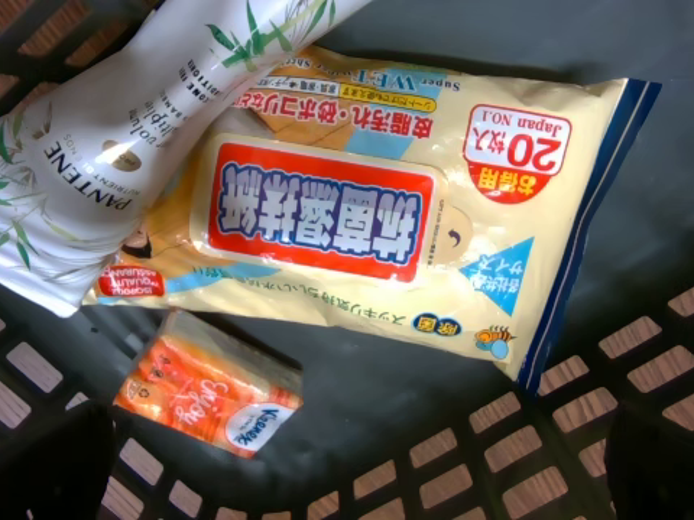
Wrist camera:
[request] camera to the small orange tissue packet at pixel (x=208, y=393) distance pls
A. 30.5 centimeters
B. 43.3 centimeters
C. 15.0 centimeters
D. 21.4 centimeters
[reply] D. 21.4 centimeters
[request] My fingers vs the white Pantene sachet at pixel (x=133, y=130): how far apart, left to right?
A. 6.3 centimeters left
B. 6.3 centimeters right
[reply] A. 6.3 centimeters left
[request] distance left right from fingers to the small orange tissue packet at pixel (x=208, y=393)?
A. 6.5 centimeters left
B. 6.5 centimeters right
[reply] A. 6.5 centimeters left
[request] What's the camera depth reading for the white Pantene sachet at pixel (x=133, y=130)?
A. 8.9 centimeters
B. 13.6 centimeters
[reply] B. 13.6 centimeters
